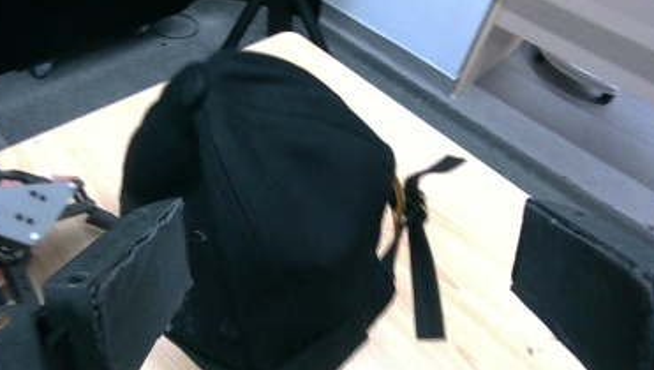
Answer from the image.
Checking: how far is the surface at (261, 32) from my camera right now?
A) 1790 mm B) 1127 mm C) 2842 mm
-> A
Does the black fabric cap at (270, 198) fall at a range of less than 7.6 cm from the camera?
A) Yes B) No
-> B
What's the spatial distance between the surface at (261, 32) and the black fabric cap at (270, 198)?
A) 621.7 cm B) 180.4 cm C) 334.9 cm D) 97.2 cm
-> B
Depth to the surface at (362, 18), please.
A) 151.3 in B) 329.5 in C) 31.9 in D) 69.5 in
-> D
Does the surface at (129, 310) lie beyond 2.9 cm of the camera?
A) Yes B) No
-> A
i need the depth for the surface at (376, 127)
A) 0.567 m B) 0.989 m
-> A
